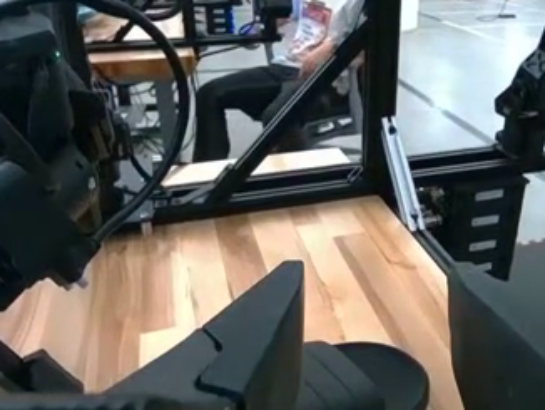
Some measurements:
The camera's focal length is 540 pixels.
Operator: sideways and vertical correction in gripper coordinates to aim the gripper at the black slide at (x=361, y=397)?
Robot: Move the gripper 0.3 inches right and 8.0 inches down.
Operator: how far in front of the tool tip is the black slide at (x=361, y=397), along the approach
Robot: 8.2 inches in the pointing direction.
